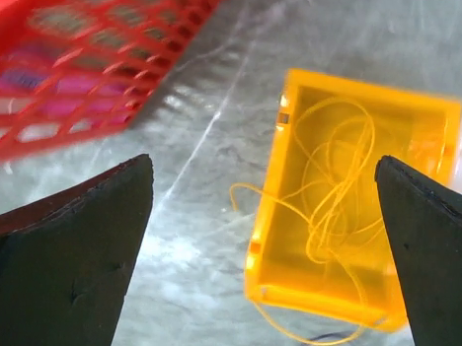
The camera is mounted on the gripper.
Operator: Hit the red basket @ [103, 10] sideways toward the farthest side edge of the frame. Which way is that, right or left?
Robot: Right.
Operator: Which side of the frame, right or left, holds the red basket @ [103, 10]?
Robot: Left.
